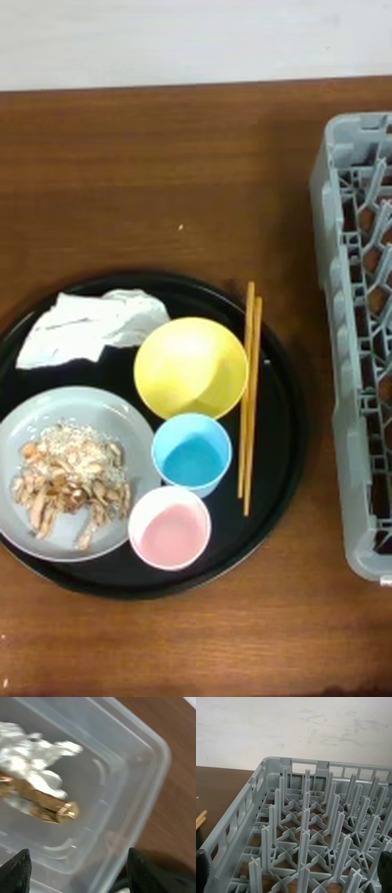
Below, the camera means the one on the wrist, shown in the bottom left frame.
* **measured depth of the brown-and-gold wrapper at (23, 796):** 20 cm
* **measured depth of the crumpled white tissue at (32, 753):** 20 cm
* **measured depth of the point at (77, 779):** 26 cm
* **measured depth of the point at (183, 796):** 34 cm
